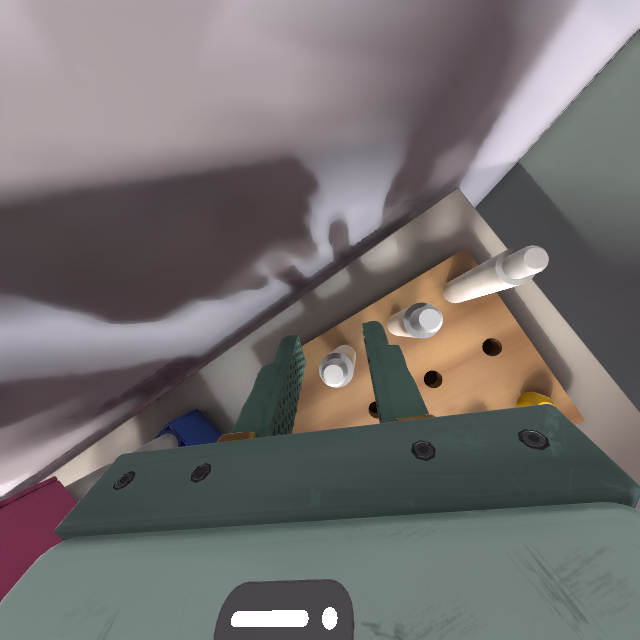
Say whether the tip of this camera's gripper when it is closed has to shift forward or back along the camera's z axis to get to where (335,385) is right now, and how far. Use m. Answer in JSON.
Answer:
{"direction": "back", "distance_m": 0.031}

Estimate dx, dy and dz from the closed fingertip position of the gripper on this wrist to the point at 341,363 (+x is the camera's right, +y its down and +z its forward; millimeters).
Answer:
(3, 7, -30)

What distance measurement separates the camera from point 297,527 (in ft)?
0.15

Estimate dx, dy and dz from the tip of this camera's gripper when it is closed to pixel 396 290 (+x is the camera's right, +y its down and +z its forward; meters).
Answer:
(0.054, -0.038, 0.057)

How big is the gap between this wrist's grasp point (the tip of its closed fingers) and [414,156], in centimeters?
12.9

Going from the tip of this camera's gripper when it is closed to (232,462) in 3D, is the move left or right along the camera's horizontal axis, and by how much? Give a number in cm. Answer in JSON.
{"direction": "left", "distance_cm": 2.8}

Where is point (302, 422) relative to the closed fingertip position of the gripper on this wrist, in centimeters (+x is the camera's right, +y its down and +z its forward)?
(-2.2, 7.2, 6.5)

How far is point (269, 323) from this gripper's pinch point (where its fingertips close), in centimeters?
11.1

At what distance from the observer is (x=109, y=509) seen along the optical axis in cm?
5.7

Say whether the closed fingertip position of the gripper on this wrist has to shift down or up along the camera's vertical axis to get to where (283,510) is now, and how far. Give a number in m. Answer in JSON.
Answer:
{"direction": "down", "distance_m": 0.022}

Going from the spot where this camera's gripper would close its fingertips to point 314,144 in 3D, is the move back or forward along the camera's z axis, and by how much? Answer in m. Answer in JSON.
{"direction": "back", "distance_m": 0.048}

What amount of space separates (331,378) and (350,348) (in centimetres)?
7.4

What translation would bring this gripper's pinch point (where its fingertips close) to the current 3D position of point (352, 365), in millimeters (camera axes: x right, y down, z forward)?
(9, 10, -19)

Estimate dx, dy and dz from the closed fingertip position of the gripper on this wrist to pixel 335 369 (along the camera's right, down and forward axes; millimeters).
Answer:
(0, 9, -32)

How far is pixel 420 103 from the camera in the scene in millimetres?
121

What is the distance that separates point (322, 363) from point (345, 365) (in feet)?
0.04

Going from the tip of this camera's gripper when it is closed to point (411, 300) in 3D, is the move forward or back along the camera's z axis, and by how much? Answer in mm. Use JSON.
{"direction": "forward", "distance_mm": 55}

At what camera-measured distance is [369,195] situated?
17.5 centimetres

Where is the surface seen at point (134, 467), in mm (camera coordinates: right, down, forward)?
(-48, 38, 67)
